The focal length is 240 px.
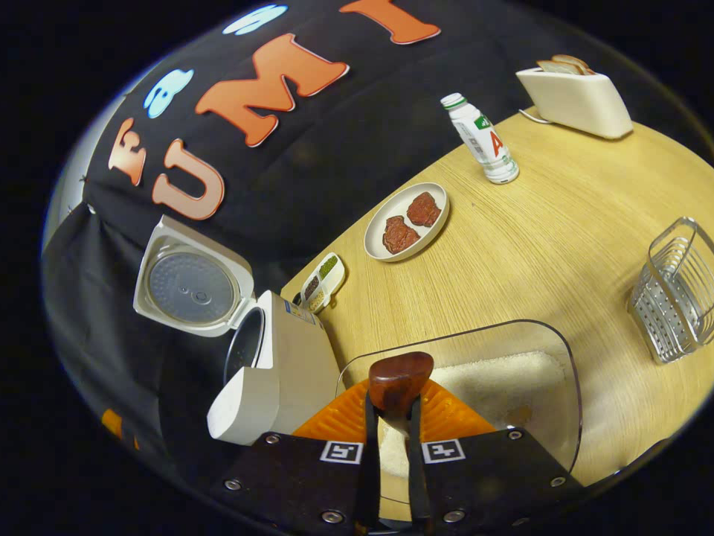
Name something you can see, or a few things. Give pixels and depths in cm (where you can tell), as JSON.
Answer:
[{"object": "clear rice container", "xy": [552, 357]}, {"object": "wooden spoon", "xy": [399, 380], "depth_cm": 9.4}]

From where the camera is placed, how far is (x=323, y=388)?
270mm

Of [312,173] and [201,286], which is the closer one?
[201,286]

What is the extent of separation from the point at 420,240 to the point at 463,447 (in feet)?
1.161

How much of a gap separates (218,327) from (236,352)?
0.073 m

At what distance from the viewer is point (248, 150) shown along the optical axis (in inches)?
21.59

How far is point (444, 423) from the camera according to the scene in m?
0.080

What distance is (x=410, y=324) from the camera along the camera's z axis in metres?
0.328

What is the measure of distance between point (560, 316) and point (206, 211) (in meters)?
0.952

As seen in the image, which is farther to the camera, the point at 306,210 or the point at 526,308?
the point at 306,210

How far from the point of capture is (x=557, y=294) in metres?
0.184

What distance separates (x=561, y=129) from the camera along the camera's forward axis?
0.258m

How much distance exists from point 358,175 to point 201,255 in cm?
47.7

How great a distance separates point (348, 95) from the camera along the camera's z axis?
0.440 metres

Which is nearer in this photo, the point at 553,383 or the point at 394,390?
the point at 394,390

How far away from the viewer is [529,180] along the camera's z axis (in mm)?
286

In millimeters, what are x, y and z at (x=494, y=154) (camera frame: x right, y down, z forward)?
(203, -201, 278)

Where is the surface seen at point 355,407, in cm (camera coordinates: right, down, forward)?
(-0.3, 8.0, 10.1)
